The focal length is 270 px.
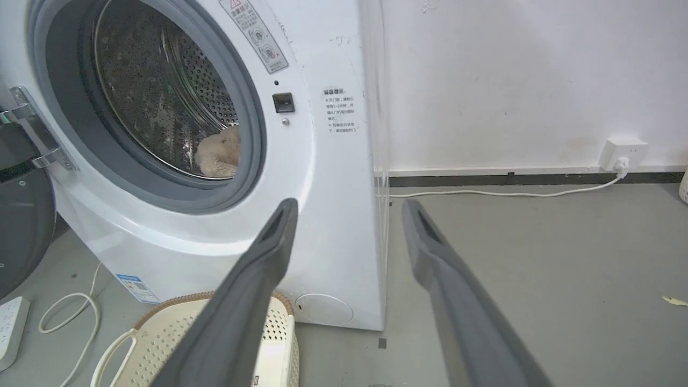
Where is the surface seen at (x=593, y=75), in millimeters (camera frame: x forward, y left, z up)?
(653, -664, 302)

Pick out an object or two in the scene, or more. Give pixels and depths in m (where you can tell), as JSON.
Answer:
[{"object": "power strip", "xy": [11, 328]}, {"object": "socket", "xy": [623, 150], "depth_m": 0.719}, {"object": "wall", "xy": [510, 80], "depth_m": 0.695}, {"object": "white cord", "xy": [510, 194]}]

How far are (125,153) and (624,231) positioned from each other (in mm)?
1160

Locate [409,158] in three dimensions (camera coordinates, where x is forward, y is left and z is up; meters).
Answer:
(0.883, -0.232, 0.107)

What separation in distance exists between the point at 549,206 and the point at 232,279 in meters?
0.959

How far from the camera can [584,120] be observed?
2.350 ft

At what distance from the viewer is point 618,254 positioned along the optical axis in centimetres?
60.5

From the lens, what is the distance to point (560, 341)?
48.0 cm

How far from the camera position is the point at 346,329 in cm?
56.2

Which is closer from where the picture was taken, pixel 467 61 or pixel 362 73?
pixel 362 73

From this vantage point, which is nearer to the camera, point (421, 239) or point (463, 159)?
point (421, 239)

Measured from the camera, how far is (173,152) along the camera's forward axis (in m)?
0.539

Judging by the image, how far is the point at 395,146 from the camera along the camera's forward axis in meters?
0.866

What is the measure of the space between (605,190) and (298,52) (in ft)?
3.394

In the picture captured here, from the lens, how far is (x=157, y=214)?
46.3cm

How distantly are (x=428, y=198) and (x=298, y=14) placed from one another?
2.505ft

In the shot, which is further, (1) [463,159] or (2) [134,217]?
(1) [463,159]

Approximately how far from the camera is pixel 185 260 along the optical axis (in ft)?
1.621
